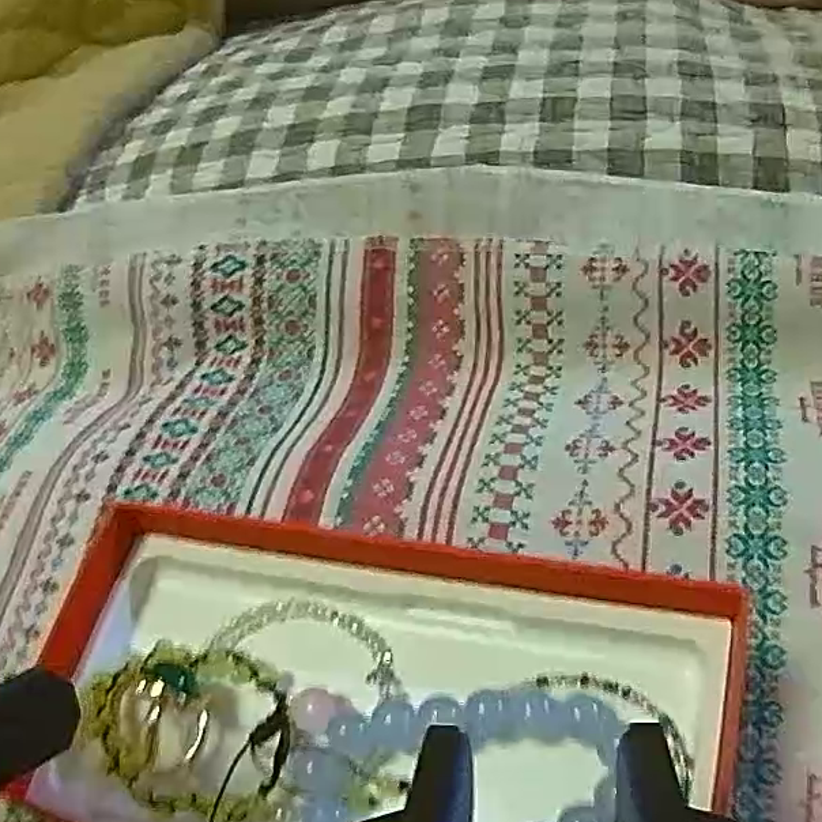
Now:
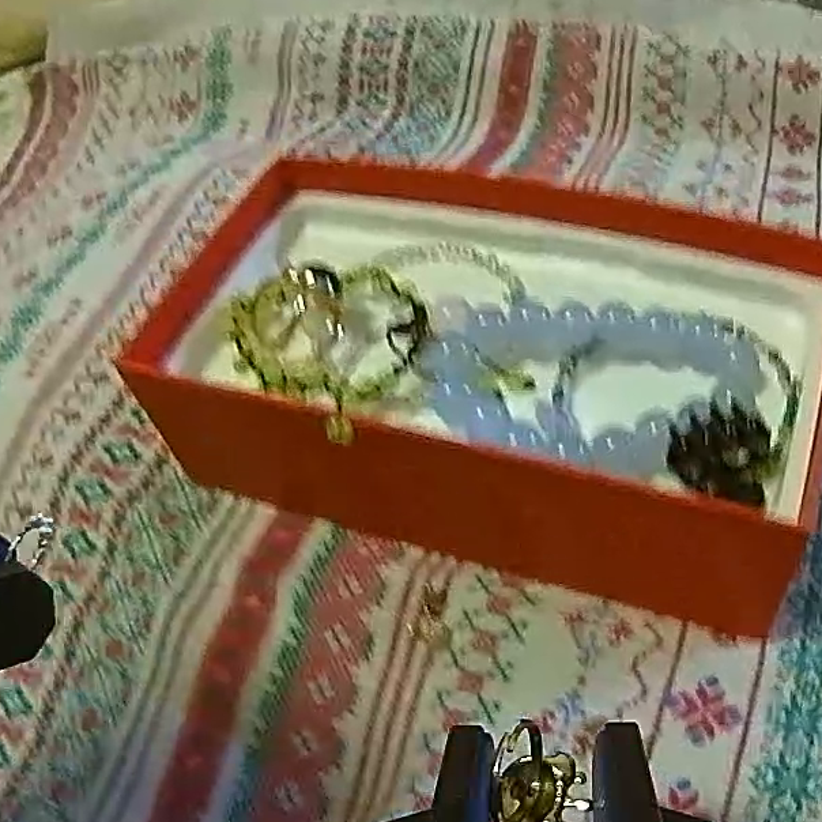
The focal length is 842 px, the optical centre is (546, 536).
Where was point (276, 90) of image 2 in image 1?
[133, 334]
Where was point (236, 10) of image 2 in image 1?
[82, 242]
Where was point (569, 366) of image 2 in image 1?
hidden
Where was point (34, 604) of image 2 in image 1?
moved
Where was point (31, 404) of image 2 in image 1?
out of view
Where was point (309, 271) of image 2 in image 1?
[160, 672]
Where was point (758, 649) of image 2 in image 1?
out of view
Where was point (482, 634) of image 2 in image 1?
out of view
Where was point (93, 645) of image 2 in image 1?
out of view
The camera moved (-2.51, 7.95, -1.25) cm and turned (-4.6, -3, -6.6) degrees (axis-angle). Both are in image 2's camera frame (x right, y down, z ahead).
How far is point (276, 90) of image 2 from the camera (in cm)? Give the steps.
In image 1: (133, 334)
Lens distortion: too large to triangulate
Depth by eye ≈ 35.6 cm
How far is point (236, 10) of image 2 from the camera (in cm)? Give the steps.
In image 1: (82, 242)
Lens distortion: too large to triangulate
Depth by eye ≈ 35.1 cm
